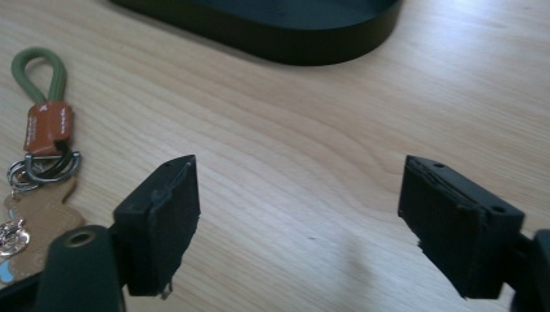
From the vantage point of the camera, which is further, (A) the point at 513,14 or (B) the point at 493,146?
(A) the point at 513,14

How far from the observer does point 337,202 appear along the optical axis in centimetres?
14.8

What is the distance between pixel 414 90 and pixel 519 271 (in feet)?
0.475

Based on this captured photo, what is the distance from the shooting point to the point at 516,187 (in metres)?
0.148

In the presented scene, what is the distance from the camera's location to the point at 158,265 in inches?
2.63

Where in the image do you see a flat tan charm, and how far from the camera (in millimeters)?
(40, 212), 147 millimeters

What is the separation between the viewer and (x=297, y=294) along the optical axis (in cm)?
12.7

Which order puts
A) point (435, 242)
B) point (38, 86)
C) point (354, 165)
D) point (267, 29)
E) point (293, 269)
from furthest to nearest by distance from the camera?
point (38, 86) > point (267, 29) > point (354, 165) > point (293, 269) > point (435, 242)

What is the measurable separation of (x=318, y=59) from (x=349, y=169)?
0.083m

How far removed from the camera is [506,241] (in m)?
0.064

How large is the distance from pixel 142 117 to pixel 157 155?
0.109ft

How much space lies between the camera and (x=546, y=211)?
141mm

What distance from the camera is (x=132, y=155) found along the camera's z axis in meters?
0.169

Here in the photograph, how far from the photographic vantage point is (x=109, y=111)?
0.187 metres

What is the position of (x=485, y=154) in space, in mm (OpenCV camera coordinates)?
(120, -1, 159)

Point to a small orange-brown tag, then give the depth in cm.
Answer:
(47, 128), 16.7 cm

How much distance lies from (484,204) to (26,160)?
208 mm

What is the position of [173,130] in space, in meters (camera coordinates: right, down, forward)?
(-0.063, -0.016, 0.176)

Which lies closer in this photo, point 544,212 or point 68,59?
point 544,212
